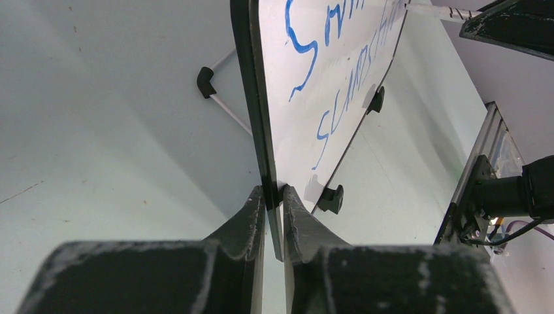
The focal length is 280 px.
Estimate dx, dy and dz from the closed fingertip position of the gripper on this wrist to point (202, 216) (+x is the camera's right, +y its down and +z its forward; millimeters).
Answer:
(-56, 25, 62)

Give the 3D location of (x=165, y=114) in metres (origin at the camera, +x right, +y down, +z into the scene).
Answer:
(-0.086, -0.033, 0.212)

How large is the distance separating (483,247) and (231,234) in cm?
53.1

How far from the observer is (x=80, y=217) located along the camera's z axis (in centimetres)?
16.9

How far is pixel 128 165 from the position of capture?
19.0cm

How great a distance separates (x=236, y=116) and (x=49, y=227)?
5.91 inches

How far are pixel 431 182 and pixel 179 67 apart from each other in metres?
0.379

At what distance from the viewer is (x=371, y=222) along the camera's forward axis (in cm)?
32.0

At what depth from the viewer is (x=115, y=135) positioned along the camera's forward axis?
189mm

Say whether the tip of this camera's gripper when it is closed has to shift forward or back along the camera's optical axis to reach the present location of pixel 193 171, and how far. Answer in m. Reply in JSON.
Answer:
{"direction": "forward", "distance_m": 0.065}

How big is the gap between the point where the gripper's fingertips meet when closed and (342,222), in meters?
0.166

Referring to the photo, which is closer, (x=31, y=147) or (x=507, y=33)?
(x=31, y=147)

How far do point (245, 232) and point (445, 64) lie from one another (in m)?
0.618

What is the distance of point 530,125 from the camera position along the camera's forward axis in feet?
2.102

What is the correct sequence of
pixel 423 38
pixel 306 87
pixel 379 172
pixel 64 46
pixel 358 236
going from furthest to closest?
1. pixel 423 38
2. pixel 379 172
3. pixel 358 236
4. pixel 64 46
5. pixel 306 87

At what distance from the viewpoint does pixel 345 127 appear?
246mm

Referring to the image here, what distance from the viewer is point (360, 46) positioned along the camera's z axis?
0.608 feet

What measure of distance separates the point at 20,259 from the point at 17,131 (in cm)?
7.1

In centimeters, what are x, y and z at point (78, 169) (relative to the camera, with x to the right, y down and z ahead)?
(-12.5, 0.8, 17.3)

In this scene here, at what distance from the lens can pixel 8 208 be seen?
15.2 centimetres

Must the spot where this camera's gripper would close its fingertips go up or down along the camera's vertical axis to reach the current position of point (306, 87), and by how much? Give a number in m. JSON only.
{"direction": "up", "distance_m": 0.050}

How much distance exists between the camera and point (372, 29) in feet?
0.646

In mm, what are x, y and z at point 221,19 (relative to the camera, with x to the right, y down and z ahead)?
(-54, -129, 263)

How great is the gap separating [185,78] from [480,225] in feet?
1.627

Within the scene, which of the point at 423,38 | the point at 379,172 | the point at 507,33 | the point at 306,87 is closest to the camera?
the point at 306,87

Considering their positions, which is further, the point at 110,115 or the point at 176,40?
the point at 176,40

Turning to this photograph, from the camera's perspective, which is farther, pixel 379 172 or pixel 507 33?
pixel 379 172
